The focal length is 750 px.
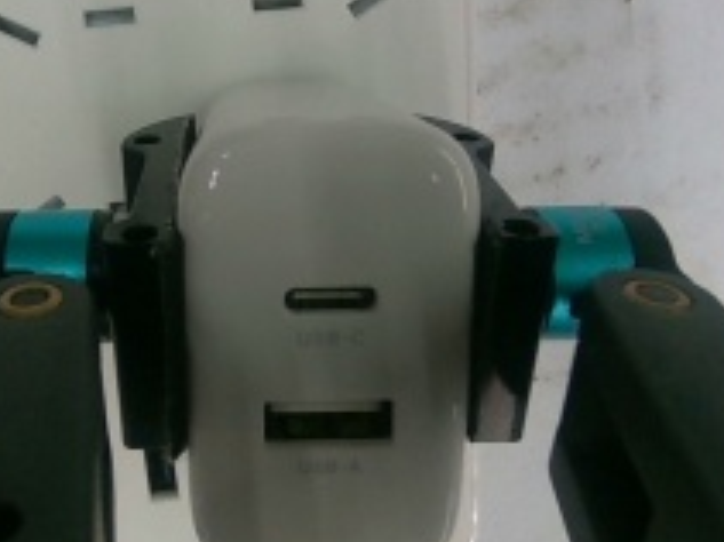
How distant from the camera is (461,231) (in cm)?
8.4

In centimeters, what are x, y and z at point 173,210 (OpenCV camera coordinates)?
(-2.2, -0.7, 8.3)

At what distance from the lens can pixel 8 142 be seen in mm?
107

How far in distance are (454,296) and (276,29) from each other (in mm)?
51

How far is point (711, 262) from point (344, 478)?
4.48 inches

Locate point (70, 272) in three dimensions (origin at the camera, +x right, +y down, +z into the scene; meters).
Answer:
(-0.032, 0.000, 0.077)

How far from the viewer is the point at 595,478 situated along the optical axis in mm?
79

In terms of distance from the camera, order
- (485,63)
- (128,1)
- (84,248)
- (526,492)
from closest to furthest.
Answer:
(84,248) → (128,1) → (485,63) → (526,492)

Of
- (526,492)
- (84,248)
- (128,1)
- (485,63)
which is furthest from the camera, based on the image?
(526,492)

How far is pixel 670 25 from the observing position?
0.505 feet

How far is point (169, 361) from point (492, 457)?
0.11m

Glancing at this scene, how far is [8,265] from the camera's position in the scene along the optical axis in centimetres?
7.6

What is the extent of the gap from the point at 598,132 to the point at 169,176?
0.10 m

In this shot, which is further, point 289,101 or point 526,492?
point 526,492

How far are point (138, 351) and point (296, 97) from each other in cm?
3.6

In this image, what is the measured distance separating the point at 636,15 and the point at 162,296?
117mm

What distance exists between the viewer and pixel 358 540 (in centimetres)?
9.6

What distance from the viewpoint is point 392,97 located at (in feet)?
0.38

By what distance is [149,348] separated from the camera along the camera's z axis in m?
0.08

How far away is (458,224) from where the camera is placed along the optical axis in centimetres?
8.4

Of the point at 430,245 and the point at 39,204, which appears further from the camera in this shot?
the point at 39,204

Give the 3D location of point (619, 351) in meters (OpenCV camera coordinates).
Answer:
(0.023, 0.007, 0.072)

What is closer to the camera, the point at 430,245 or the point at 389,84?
the point at 430,245
